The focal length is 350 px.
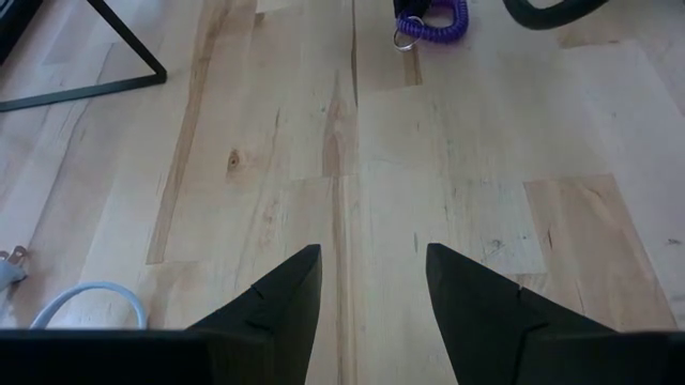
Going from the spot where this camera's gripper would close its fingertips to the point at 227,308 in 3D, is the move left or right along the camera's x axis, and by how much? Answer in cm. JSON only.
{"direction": "left", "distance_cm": 3.3}

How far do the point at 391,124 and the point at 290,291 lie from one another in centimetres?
16.4

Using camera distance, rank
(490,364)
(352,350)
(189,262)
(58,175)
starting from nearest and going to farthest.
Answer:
1. (490,364)
2. (352,350)
3. (189,262)
4. (58,175)

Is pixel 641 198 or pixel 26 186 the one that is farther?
pixel 26 186

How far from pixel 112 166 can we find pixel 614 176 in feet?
1.03

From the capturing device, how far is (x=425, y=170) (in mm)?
198

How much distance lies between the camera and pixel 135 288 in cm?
19.9

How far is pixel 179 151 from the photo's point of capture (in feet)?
0.80

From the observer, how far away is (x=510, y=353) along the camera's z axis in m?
0.06

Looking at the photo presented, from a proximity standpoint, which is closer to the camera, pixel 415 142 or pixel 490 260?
pixel 490 260

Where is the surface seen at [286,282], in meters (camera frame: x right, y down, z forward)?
(-0.013, 0.019, 0.077)

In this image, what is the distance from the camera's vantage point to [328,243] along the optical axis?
0.19 meters

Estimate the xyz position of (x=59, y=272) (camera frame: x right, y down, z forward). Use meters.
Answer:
(-0.179, 0.048, 0.215)

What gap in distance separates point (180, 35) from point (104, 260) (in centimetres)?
20.7

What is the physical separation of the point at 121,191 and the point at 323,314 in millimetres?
168

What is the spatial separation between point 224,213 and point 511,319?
181 mm

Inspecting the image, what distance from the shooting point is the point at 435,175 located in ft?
0.64

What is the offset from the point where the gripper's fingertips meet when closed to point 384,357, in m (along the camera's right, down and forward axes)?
(0.008, 0.055, 0.048)

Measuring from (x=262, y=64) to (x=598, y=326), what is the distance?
265 mm

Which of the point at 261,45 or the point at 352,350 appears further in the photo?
the point at 261,45

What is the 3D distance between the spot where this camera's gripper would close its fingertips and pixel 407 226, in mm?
79

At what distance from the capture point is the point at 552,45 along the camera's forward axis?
222mm

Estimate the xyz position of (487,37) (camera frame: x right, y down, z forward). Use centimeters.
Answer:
(9.7, -10.8, 23.6)

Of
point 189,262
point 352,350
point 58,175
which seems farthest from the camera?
point 58,175

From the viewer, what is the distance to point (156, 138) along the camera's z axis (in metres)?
0.25

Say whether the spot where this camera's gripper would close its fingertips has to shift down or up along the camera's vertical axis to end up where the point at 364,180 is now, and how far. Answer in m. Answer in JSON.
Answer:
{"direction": "up", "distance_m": 0.028}

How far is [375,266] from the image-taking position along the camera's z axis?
0.585 ft
